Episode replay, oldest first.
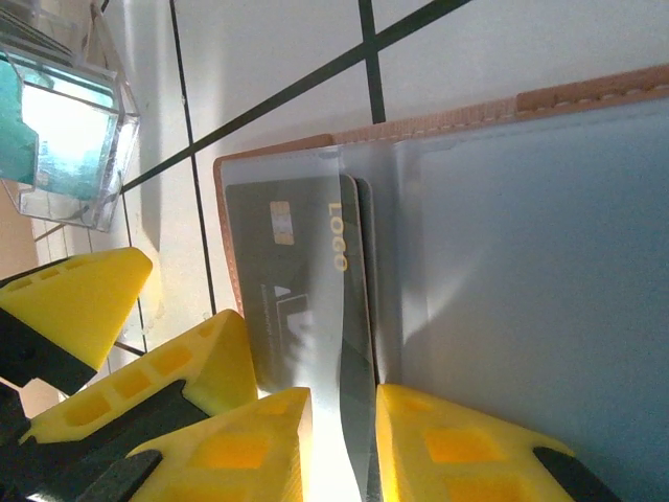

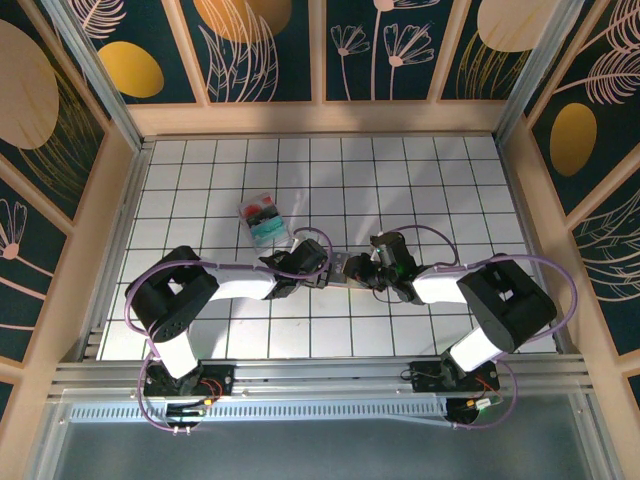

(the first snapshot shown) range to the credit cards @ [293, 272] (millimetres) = 107
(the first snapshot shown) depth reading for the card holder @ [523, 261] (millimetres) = 68
